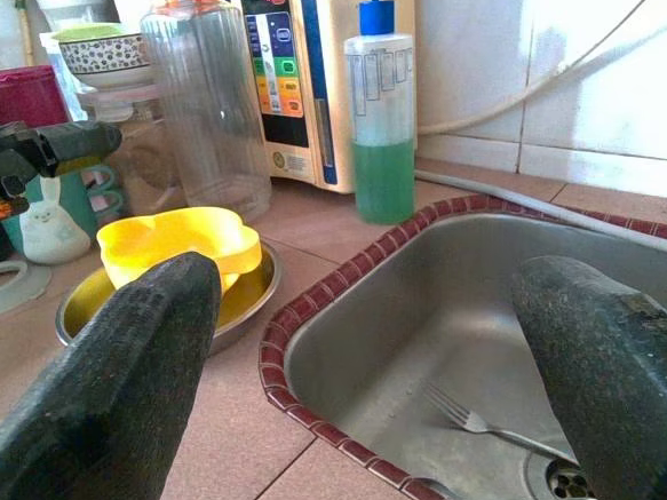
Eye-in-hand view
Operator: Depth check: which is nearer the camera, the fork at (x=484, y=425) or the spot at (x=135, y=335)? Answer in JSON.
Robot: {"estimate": "spot at (x=135, y=335)"}
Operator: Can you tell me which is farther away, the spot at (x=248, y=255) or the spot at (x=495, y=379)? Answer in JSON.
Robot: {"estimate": "spot at (x=495, y=379)"}
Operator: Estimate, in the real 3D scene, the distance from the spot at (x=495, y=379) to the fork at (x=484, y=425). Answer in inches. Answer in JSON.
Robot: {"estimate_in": 2.4}
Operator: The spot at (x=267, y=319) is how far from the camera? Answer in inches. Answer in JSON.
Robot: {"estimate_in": 13.9}
